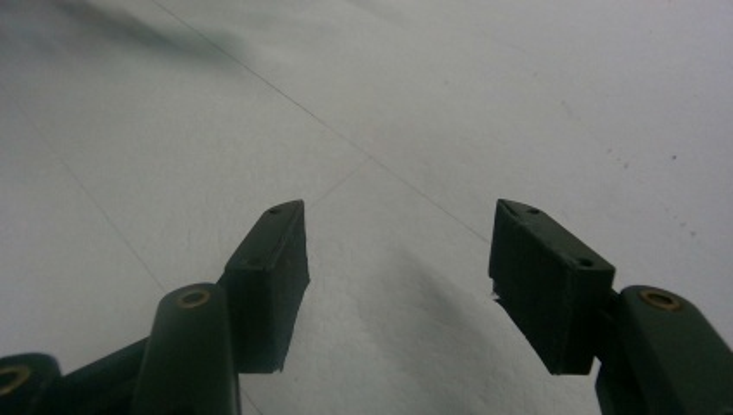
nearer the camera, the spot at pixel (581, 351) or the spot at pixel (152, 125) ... the spot at pixel (581, 351)
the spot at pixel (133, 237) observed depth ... 5.6 inches
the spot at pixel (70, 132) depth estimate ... 6.7 inches
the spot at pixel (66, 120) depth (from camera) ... 6.9 inches
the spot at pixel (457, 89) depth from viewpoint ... 7.3 inches
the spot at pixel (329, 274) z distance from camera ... 5.3 inches
